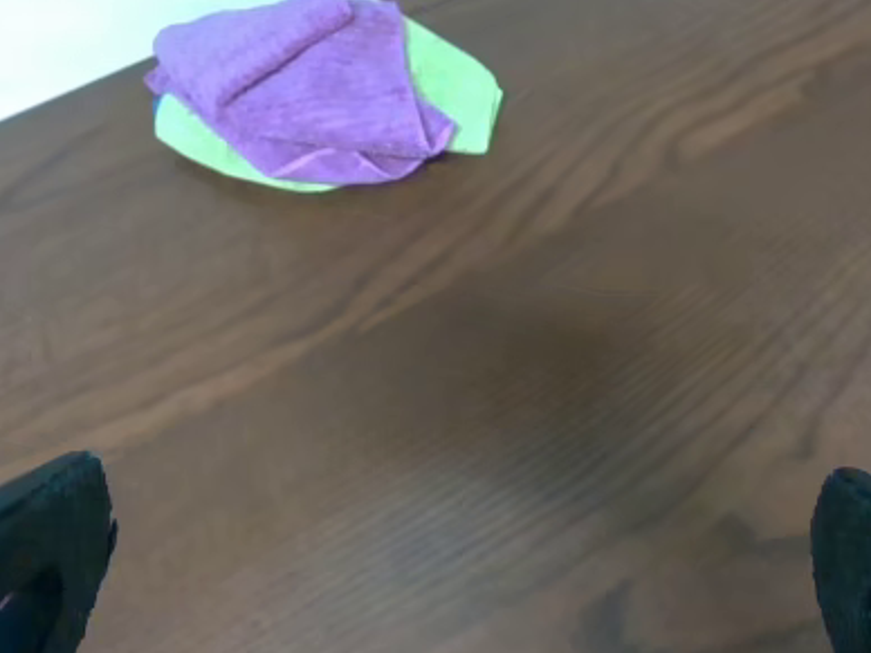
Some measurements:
left or right for the purple cloth seen at x=290, y=75
[A] right
[B] left
B
How far is the green cloth seen at x=454, y=81 from me, looking through this camera?
[A] 30.3 cm
[B] 48.6 cm
B
How far must the jaws travel forward to reach the level of the purple cloth seen at x=290, y=75?
[A] 13.8 cm
[B] 8.3 cm
[C] 23.1 cm
[D] 38.5 cm
D
